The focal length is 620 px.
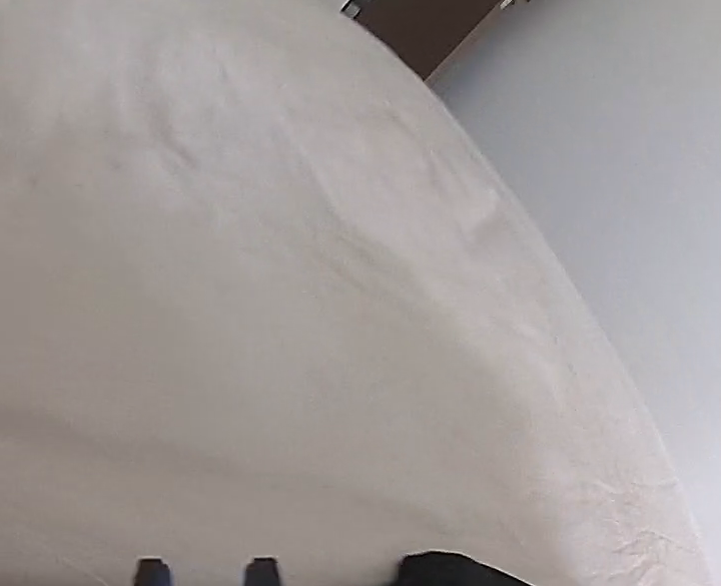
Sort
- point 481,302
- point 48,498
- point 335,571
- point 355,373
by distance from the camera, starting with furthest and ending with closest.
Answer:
point 481,302 > point 355,373 > point 335,571 > point 48,498

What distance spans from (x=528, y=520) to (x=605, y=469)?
20.5 centimetres

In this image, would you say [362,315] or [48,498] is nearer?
[48,498]

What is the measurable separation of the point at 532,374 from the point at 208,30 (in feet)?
1.568

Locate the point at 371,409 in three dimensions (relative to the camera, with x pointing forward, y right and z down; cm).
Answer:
(32.9, 0.6, 6.2)

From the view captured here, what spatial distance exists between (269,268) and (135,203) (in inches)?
3.36

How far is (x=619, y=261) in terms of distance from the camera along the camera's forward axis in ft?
5.783

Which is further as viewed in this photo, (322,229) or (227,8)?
(227,8)

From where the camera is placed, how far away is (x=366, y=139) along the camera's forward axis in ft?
2.257

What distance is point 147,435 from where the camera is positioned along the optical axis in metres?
0.215

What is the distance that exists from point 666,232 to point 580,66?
0.734 metres

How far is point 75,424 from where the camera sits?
195mm

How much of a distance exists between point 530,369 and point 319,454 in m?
0.327

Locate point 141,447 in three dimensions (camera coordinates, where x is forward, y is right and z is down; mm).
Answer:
(209, -79, 55)

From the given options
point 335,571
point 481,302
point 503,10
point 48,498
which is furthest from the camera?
point 503,10

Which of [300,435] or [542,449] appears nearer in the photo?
[300,435]

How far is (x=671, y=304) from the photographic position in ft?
5.238

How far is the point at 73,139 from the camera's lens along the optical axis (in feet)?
1.028

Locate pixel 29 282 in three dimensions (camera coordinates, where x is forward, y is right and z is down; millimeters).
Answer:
(224, -131, -8)

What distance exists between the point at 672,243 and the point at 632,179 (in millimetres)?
256

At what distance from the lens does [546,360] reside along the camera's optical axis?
0.601 metres

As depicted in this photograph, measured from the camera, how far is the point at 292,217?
0.419 metres

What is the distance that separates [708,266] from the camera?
5.053ft
